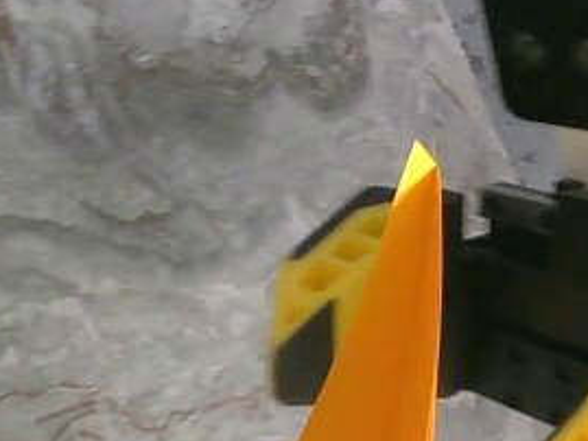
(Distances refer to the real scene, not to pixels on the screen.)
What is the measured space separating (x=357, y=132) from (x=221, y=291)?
160 mm

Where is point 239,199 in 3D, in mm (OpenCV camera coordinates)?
(-22, -8, 372)

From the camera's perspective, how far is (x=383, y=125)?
49.6cm

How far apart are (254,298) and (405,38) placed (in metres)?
0.262

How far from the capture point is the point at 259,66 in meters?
0.417

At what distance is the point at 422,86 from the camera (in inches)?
21.80

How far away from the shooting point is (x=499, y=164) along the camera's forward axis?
2.021 ft

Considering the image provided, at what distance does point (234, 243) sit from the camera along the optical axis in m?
0.359

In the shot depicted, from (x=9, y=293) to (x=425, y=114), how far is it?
0.332 metres

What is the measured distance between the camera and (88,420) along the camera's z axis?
0.274 m

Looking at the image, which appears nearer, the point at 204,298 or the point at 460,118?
the point at 204,298

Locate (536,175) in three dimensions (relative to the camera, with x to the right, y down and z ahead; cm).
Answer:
(18.9, -3.6, 66.4)

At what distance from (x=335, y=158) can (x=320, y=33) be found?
0.074 metres

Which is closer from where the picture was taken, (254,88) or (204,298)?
(204,298)

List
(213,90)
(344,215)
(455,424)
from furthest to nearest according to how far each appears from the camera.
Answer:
(455,424) → (213,90) → (344,215)

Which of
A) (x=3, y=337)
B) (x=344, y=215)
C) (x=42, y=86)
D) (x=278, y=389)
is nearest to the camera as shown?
(x=278, y=389)

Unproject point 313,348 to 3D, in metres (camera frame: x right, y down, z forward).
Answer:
(0.005, 0.030, 0.202)

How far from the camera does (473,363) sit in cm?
25.0

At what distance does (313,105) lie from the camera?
0.445 meters

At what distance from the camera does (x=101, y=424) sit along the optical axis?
277mm

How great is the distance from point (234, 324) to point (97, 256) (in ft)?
0.213

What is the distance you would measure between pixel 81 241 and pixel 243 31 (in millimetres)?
158
